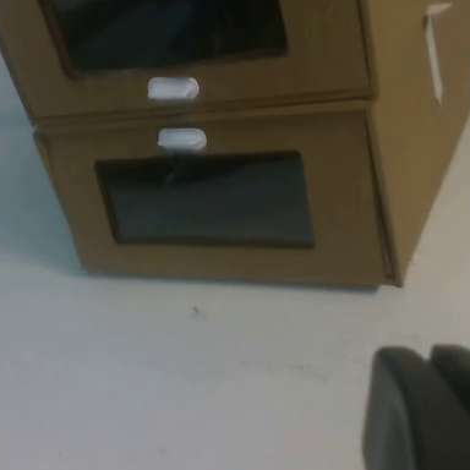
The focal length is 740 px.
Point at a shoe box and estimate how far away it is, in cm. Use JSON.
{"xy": [178, 21], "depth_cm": 45.8}
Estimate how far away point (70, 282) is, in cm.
64.8
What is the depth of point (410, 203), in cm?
50.5
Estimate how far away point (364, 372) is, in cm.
45.1
